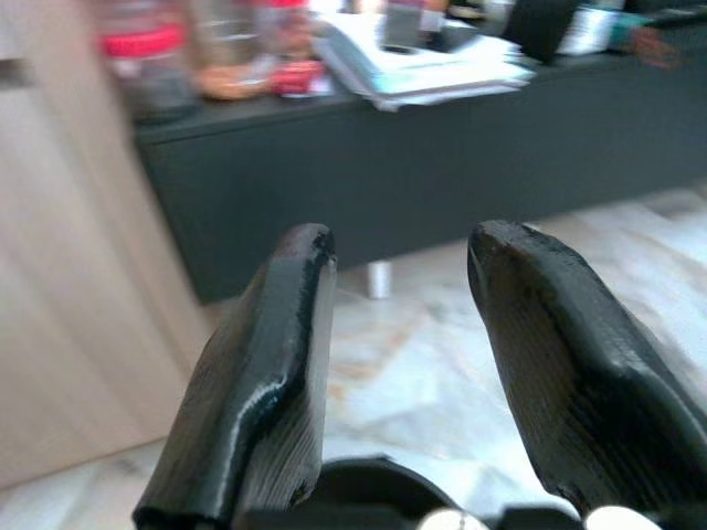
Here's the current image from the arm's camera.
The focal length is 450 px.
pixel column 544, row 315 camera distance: 2.5 inches.
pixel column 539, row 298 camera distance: 2.6 inches.
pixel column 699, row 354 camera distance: 34.9 inches.
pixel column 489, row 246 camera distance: 3.3 inches.
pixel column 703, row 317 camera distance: 37.3 inches.
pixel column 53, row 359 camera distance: 22.0 inches.
